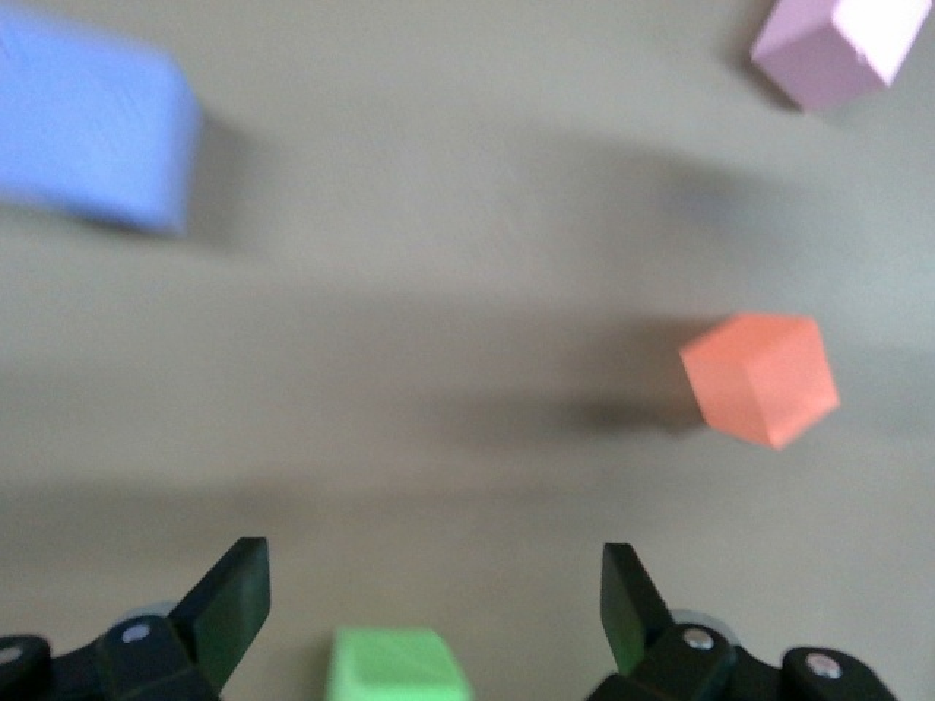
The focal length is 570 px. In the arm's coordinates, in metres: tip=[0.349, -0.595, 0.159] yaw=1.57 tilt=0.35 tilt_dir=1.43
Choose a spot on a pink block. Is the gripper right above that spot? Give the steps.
Pink block: at (829, 51)
Where the gripper would land: (353, 430)
Gap right in the image: about 0.289 m
Gap up in the image: about 0.218 m
Image right, in the arm's axes = (cos(yaw), sin(yaw)) = (cos(1.57), sin(1.57)) = (0.001, 1.000)
Image up, in the arm's axes = (-sin(yaw), cos(yaw)) = (-1.000, 0.001)
Move = gap right * image right + gap up * image up = 0.289 * (0.001, 1.000) + 0.218 * (-1.000, 0.001) = (-0.218, 0.289) m
Goal = tip + move = (0.349, -0.595) + (-0.218, 0.289) = (0.131, -0.306) m
Distance to move = sqrt((-0.218)^2 + 0.289^2) = 0.362 m
Lined up (within 0.02 m)? 0.362 >= 0.02, so no
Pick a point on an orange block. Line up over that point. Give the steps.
Orange block: at (757, 371)
Where the gripper would land: (353, 430)
Gap right in the image: about 0.231 m
Gap up in the image: about 0.027 m
Image right, in the arm's axes = (cos(yaw), sin(yaw)) = (cos(1.57), sin(1.57)) = (0.001, 1.000)
Image up, in the arm's axes = (-sin(yaw), cos(yaw)) = (-1.000, 0.001)
Move = gap right * image right + gap up * image up = 0.231 * (0.001, 1.000) + 0.027 * (-1.000, 0.001) = (-0.027, 0.231) m
Goal = tip + move = (0.349, -0.595) + (-0.027, 0.231) = (0.322, -0.364) m
Distance to move = sqrt((-0.027)^2 + 0.231^2) = 0.233 m
Lined up before moving (within 0.02 m)? 0.233 >= 0.02, so no
